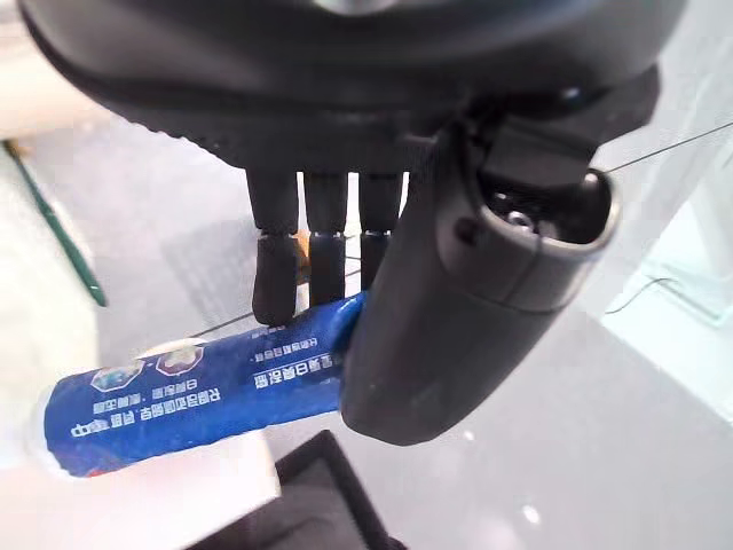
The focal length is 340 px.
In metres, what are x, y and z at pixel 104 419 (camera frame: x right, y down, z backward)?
(-0.080, 0.040, -0.106)

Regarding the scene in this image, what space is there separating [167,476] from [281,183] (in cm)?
12.8

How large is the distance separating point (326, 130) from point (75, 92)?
31.0 cm

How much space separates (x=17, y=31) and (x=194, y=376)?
27.4 cm

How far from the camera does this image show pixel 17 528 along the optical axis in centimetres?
11.9

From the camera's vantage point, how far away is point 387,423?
8.7cm

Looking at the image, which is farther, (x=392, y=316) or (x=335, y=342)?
(x=335, y=342)

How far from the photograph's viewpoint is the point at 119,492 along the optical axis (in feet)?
0.44

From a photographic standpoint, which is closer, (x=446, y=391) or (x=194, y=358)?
(x=446, y=391)

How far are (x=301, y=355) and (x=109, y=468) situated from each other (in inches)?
2.69

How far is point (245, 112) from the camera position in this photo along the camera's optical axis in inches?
1.92

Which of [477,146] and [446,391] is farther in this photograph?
[446,391]

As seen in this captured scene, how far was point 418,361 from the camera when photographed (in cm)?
7.0

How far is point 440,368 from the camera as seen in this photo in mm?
70

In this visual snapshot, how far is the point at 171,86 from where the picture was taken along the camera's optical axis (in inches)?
1.82

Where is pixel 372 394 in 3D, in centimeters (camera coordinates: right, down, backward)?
(0.1, 2.6, -8.2)

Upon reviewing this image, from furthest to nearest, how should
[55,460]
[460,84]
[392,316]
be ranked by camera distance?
[55,460] > [392,316] > [460,84]

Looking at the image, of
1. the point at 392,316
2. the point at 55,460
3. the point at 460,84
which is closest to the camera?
the point at 460,84

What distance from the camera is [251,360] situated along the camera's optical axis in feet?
0.36

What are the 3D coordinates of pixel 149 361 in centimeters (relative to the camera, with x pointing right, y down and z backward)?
(-7.1, 2.4, -11.4)

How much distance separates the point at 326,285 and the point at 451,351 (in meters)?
0.08

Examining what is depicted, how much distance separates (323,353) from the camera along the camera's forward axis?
0.11m

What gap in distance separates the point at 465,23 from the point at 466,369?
56 mm
